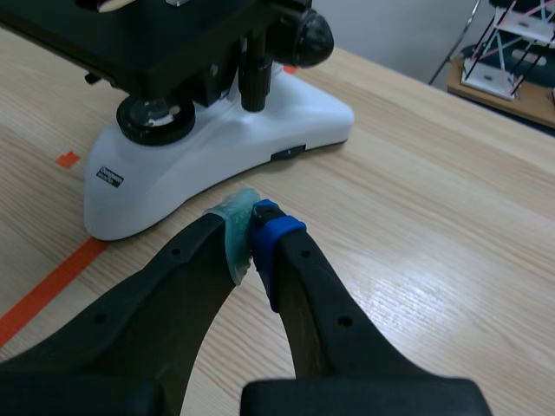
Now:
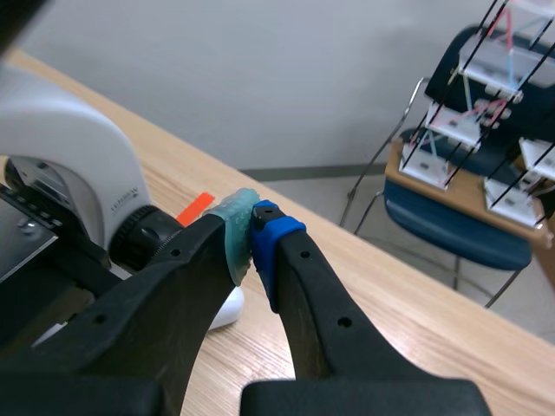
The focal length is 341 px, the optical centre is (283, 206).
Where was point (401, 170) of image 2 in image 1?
[464, 81]
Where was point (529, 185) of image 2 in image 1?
out of view
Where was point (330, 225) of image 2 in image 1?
[418, 83]
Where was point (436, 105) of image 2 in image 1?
[503, 8]
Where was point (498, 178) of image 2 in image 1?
out of view
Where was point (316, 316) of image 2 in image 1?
on the gripper
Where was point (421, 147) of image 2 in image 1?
[484, 60]
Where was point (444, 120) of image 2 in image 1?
[513, 22]
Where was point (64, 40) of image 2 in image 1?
out of view
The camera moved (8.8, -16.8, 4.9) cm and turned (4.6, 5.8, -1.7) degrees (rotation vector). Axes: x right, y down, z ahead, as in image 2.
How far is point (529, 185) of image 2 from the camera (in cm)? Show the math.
In image 1: out of view, so can't triangulate
Estimated depth: about 108.9 cm
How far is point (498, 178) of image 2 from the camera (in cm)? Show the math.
In image 1: out of view, so can't triangulate
Estimated depth: about 112.7 cm
